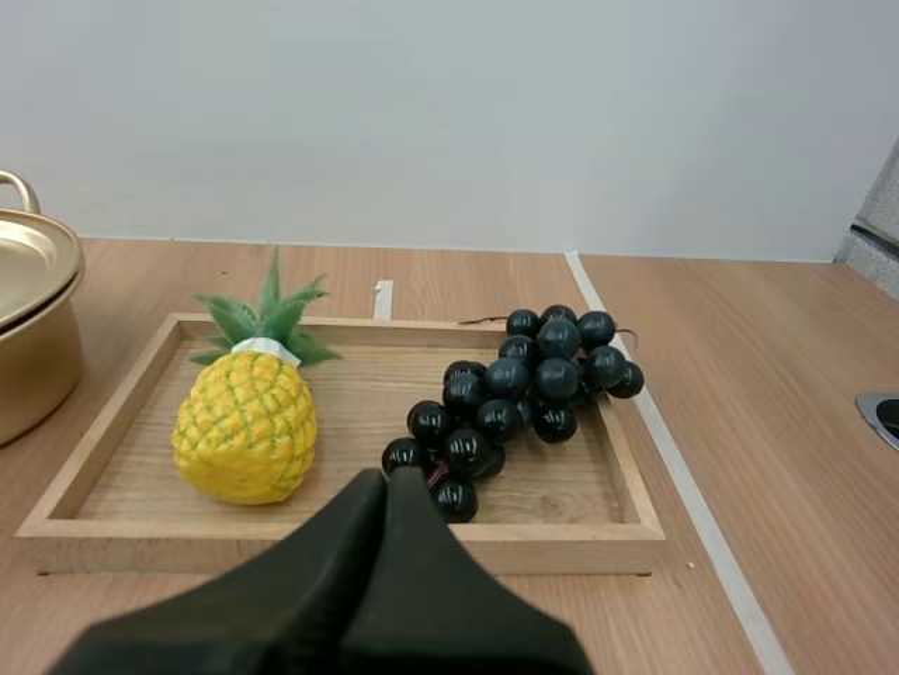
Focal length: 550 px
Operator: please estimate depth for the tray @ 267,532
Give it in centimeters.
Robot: roughly 21.9 centimeters
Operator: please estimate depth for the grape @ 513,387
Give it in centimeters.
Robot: roughly 25.3 centimeters
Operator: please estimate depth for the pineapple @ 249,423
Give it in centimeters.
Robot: roughly 21.4 centimeters
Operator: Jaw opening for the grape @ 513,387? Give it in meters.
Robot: roughly 0.020 meters
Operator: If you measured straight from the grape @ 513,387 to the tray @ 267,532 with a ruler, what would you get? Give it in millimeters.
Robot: roughly 122 millimeters
